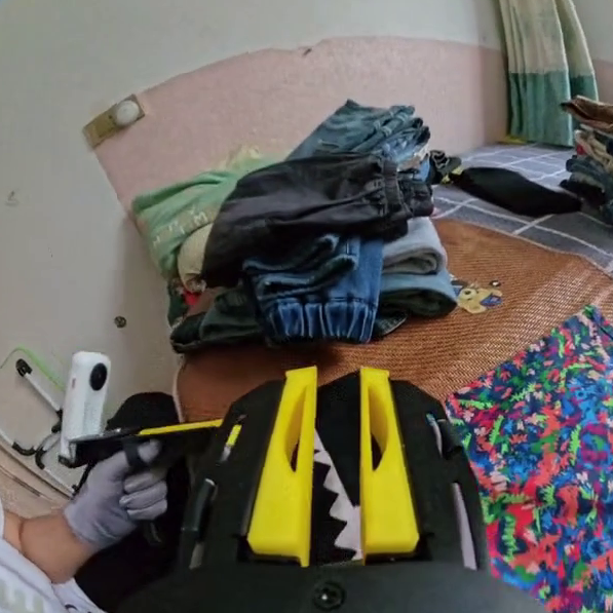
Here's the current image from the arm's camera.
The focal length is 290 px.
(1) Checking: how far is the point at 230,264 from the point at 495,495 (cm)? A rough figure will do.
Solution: about 39 cm
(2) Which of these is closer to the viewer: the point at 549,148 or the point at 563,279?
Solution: the point at 563,279
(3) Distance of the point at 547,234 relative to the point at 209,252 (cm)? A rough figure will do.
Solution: about 61 cm
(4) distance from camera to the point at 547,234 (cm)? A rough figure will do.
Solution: about 46 cm
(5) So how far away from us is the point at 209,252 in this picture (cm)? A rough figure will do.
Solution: about 40 cm
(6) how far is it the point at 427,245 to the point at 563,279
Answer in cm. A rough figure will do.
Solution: about 24 cm
